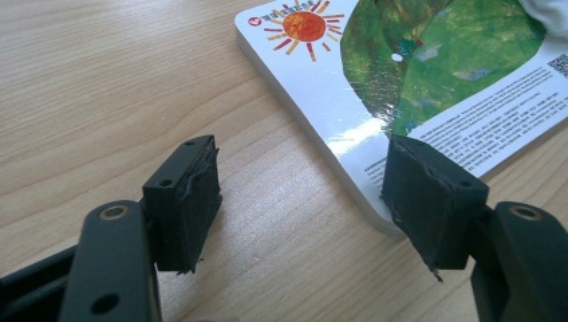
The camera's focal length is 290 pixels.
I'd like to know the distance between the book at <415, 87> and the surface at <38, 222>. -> 160 mm
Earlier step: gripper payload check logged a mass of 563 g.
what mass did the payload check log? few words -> 563 g
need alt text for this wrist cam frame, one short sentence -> Open black gripper jaws over a wood-grain table, with a glossy book showing a sun and green artwork.
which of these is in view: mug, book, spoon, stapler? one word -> Book
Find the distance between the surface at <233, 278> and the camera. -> 99 mm
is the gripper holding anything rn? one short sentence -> No, the jaws are open and nothing is gripped between them.
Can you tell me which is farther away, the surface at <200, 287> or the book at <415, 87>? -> The book at <415, 87>
